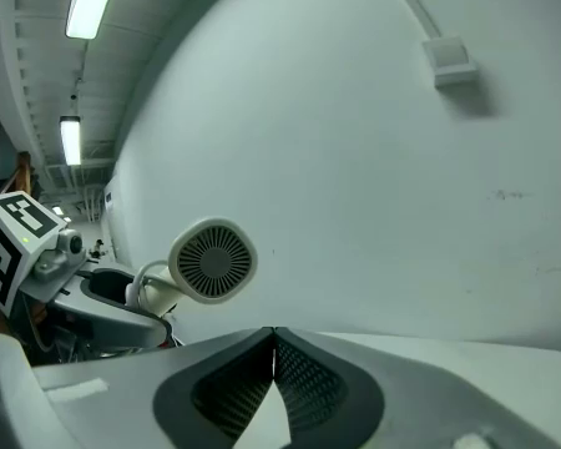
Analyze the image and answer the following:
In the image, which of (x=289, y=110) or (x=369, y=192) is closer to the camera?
(x=369, y=192)

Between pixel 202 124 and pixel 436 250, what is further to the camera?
pixel 202 124

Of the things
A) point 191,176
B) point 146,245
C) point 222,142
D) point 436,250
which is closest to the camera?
point 436,250

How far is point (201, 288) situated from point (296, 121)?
475 mm

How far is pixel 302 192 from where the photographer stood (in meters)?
0.49

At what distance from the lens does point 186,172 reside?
2.761ft

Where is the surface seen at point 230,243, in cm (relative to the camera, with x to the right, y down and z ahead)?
(-4.1, 1.6, 15.0)

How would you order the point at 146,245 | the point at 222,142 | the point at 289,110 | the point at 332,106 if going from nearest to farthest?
the point at 332,106
the point at 289,110
the point at 222,142
the point at 146,245

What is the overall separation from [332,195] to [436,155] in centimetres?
24.1

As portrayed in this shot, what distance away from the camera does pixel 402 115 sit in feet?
1.06

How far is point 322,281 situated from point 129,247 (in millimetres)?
2520

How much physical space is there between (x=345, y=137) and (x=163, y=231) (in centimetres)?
118.5

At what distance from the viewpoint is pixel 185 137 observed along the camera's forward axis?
2.702 feet

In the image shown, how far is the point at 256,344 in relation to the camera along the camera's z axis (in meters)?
0.09

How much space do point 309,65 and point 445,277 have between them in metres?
0.60

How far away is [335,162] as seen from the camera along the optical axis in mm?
426

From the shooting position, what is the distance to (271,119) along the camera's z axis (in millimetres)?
517

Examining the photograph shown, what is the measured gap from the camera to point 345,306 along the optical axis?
0.45 m

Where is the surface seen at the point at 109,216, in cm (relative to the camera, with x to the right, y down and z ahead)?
(-303.2, -18.3, 264.8)

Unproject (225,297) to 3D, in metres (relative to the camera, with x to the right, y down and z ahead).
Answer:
(-0.048, 0.062, 0.151)

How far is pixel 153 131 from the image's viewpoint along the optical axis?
1.08m

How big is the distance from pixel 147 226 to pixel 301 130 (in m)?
1.44

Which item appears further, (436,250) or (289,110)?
(289,110)
